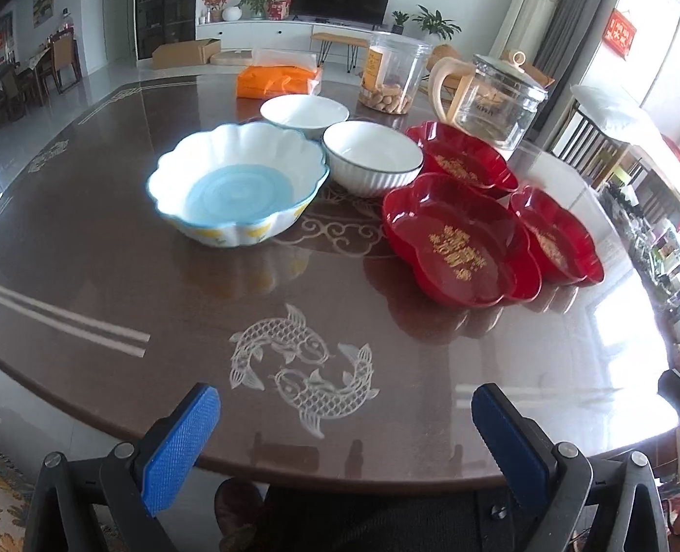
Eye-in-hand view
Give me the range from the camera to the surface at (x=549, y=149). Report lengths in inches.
Around 75.5 in
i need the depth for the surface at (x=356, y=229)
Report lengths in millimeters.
Around 306 mm
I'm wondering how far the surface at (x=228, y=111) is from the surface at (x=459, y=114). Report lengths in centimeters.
Around 41.9 cm
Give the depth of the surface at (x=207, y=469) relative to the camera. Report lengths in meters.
Around 0.166 m
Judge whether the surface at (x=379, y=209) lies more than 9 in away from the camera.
Yes
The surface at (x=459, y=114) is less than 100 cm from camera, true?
Yes
